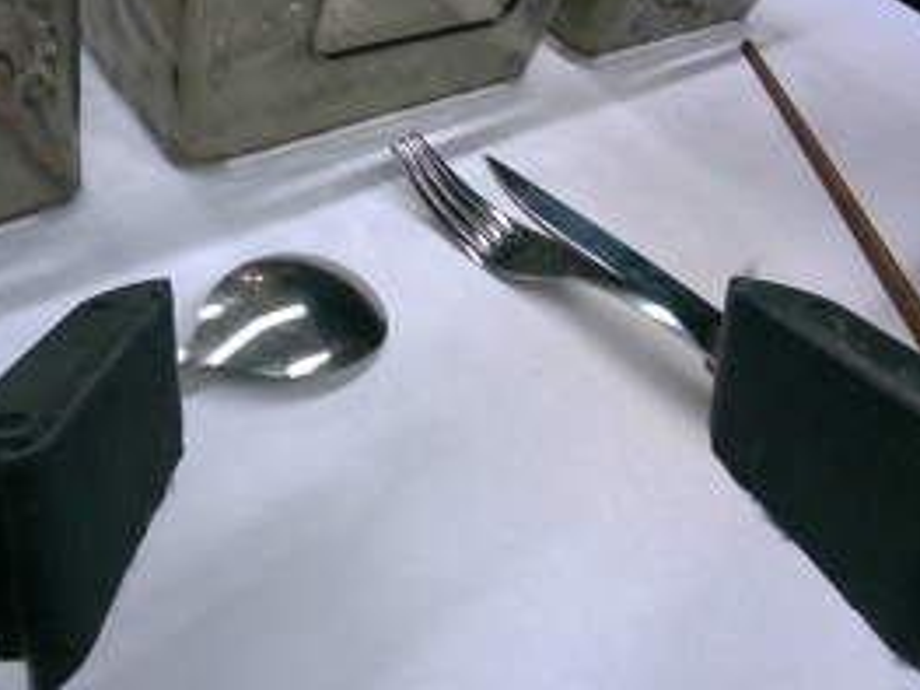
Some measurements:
How wide is the spoon located at 281,320, so I know how far to open the claw? No need to be exact.

5 cm

How far away from the viewer does the spoon located at 281,320 sit? No need to be exact.

18 cm

